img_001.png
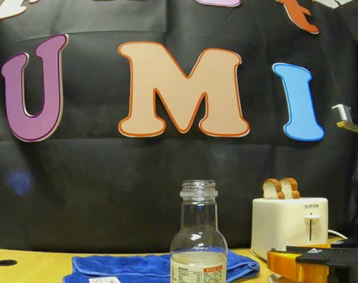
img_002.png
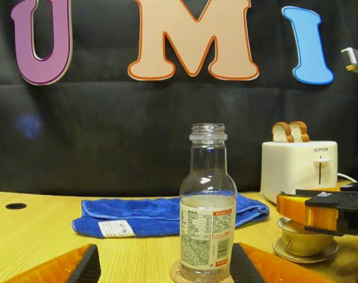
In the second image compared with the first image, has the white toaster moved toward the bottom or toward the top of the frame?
toward the top
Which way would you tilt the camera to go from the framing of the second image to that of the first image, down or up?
up
